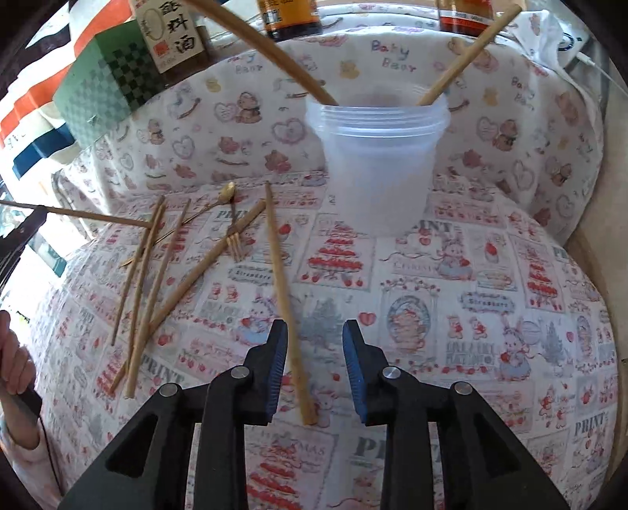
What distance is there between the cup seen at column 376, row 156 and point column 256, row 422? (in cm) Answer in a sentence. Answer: The estimated distance from point column 256, row 422 to the cup seen at column 376, row 156 is 13.8 cm.
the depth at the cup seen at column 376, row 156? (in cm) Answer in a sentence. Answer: From the look of it, the cup seen at column 376, row 156 is 12.3 cm from the camera.
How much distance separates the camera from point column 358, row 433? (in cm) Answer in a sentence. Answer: Point column 358, row 433 lies at roughly 10.6 cm from the camera.
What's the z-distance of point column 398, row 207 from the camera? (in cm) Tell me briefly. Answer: The scene depth at point column 398, row 207 is 16.0 cm.
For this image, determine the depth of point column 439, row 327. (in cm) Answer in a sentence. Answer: From the viewpoint of this photo, point column 439, row 327 is 13.3 cm away.
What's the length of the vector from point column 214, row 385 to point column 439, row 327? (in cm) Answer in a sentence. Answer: The straight-line distance between point column 214, row 385 and point column 439, row 327 is 12.9 cm.
